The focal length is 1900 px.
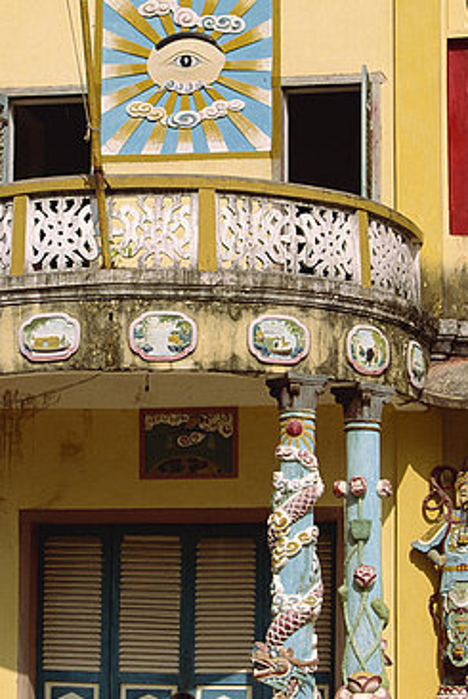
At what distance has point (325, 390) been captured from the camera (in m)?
15.2

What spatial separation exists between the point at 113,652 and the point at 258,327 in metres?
4.08

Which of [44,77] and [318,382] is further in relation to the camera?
[44,77]

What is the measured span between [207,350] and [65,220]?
1.56 m

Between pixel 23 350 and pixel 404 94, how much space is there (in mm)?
4386

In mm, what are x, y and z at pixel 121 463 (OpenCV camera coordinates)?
(-1018, 1026, 17161)

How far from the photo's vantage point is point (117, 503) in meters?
17.1

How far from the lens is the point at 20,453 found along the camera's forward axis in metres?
17.3

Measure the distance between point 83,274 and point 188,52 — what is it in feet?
11.5

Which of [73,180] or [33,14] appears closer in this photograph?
[73,180]

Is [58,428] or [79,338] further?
[58,428]

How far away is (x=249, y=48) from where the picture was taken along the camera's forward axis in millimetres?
17189

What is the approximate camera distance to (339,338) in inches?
587

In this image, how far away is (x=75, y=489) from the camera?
56.4 ft

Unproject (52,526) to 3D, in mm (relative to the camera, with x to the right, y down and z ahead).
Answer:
(-1668, 1624, 17440)

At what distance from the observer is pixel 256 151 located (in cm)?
1705

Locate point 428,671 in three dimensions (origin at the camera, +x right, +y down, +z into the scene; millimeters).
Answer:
(1653, 2729, 16106)

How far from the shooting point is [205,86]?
1719 centimetres

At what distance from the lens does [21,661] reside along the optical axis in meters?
16.9

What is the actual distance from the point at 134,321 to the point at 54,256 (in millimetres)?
904

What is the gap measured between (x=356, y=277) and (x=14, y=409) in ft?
12.3
